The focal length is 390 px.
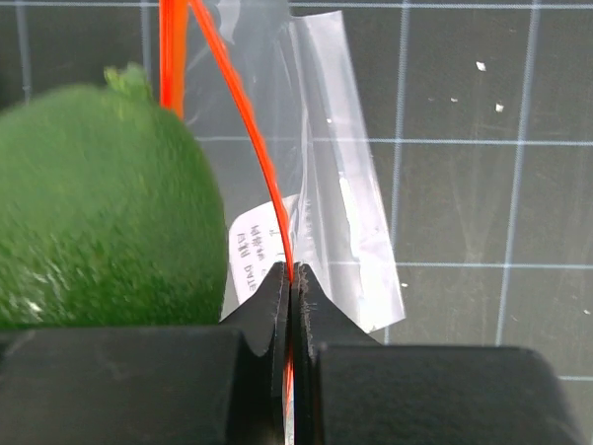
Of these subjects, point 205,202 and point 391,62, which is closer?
point 205,202

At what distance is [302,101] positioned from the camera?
1.064 feet

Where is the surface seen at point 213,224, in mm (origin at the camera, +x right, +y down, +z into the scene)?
(-21, 1, 98)

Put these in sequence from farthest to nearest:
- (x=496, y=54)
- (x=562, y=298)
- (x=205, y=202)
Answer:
(x=562, y=298), (x=496, y=54), (x=205, y=202)

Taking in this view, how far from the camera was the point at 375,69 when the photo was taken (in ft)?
1.046

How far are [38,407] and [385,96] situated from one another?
0.329 metres

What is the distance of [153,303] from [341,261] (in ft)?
0.889

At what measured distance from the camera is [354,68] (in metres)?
0.319

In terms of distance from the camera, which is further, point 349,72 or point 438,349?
point 349,72

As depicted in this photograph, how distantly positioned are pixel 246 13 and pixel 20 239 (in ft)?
0.976

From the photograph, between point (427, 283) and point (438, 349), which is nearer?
point (438, 349)

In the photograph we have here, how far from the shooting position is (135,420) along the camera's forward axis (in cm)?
3.0

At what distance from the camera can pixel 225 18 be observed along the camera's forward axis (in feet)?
1.035

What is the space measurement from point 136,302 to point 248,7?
300 mm

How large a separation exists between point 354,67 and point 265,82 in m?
0.074

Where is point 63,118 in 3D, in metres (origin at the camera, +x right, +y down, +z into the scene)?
(-0.048, -0.021, 0.080)

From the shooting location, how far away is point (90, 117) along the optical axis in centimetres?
8.2

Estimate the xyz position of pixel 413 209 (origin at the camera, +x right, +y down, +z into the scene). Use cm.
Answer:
(10.2, -1.1, 33.6)

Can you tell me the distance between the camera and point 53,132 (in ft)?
0.256

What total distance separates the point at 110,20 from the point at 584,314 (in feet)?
1.601

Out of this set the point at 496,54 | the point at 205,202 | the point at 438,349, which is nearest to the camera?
the point at 438,349

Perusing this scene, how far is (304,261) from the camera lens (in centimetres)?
34.4

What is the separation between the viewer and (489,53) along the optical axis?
314mm
